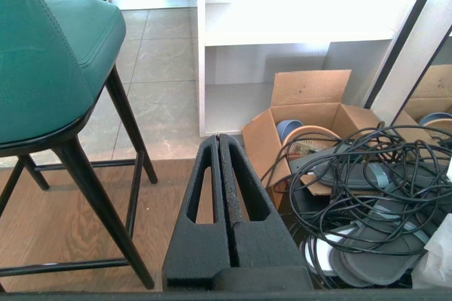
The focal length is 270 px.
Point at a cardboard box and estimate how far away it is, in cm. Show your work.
Position in the image: (307, 90)
Endpoints: (242, 136), (343, 92)
Size in pixels = √((343 − 242)² + (136 − 92)²) = 110 px
True size ≈ 35.5 cm
Distance = focal length × true size / size in pixels = 270 × 35.5 / 110 = 87.1 cm
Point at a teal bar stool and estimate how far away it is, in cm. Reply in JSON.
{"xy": [23, 53], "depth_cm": 26.8}
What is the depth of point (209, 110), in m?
1.084
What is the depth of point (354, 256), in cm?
45.8
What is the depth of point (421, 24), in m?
0.702
